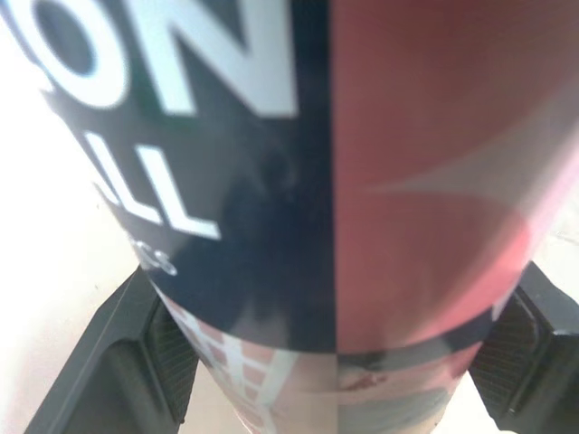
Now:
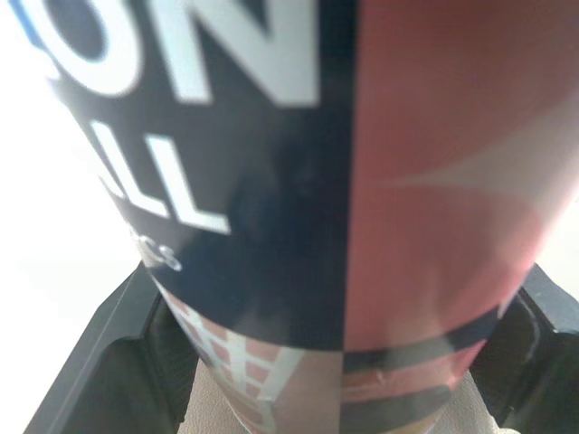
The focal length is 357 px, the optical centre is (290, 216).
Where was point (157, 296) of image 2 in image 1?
on the gripper
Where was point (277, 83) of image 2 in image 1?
moved
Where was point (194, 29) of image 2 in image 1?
moved
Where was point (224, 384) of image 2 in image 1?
on the gripper
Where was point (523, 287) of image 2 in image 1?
on the gripper
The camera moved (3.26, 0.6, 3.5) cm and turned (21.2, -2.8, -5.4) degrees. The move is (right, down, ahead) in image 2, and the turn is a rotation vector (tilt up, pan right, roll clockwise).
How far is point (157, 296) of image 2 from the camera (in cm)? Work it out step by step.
Same point in image 1: it moves with the camera, so can't triangulate
Depth by eye ~ 6.1 cm
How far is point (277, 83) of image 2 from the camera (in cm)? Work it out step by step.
Same point in image 1: it moved, so can't triangulate
Depth by eye ~ 3.3 cm
